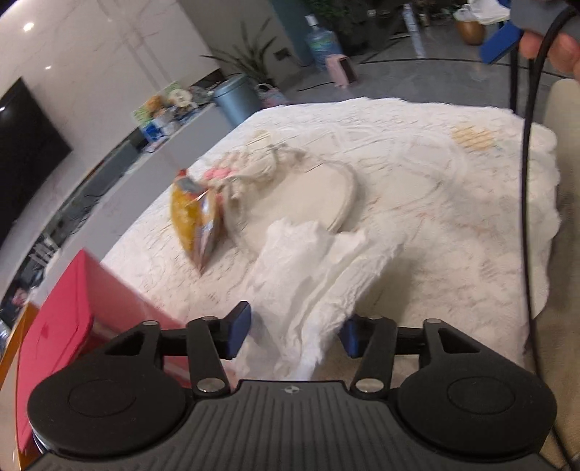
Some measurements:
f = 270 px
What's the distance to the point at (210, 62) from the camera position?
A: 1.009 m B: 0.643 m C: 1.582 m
C
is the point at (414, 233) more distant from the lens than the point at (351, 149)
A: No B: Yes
A
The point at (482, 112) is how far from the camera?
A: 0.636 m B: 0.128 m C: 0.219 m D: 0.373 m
C
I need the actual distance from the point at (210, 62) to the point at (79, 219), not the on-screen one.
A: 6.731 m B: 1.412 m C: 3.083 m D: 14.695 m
B
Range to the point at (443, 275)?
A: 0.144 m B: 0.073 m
A
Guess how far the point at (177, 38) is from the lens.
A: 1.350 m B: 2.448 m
A
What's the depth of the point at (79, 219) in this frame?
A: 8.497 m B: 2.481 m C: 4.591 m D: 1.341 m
D
